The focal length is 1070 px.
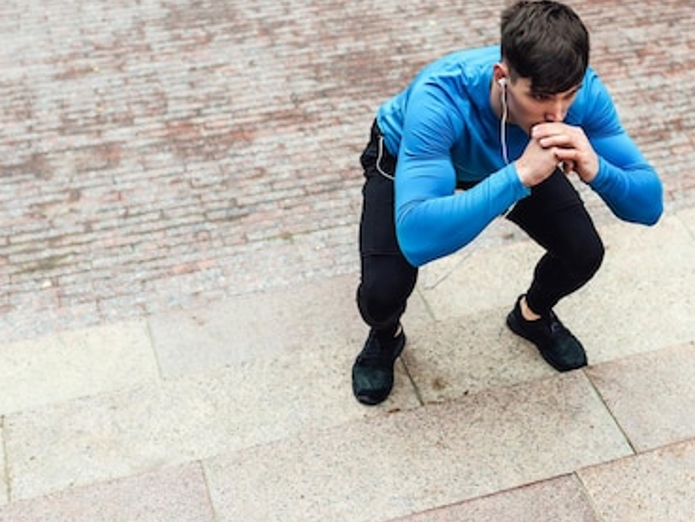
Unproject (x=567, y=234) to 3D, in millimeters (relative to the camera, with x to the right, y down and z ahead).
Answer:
(850, -102, 4071)

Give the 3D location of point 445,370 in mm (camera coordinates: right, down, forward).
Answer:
(423, 472, 4587)

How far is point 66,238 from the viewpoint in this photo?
18.4 ft

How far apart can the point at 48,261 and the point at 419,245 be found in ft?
8.19

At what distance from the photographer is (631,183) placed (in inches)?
146

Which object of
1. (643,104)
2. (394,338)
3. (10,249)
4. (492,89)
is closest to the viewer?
(492,89)

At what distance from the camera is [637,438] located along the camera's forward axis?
417 centimetres

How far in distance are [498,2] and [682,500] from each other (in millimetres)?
4788

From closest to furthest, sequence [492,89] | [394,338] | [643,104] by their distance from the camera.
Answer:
[492,89], [394,338], [643,104]

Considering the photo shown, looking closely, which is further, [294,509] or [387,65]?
[387,65]

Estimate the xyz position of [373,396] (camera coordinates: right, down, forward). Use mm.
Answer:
(109, 557, 4382)

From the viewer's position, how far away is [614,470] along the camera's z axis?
4030 millimetres

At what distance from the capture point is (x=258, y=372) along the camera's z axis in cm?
463

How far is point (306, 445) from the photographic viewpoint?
4.23m

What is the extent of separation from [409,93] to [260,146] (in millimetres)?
2566

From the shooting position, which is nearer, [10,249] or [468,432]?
[468,432]

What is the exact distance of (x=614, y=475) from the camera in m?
4.00

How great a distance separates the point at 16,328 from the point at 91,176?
1281mm

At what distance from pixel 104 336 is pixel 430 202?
6.59 feet

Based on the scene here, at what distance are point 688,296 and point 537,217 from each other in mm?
1216

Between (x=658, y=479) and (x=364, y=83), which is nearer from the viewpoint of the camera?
(x=658, y=479)

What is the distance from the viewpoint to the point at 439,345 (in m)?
4.72

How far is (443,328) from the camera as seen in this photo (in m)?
4.82
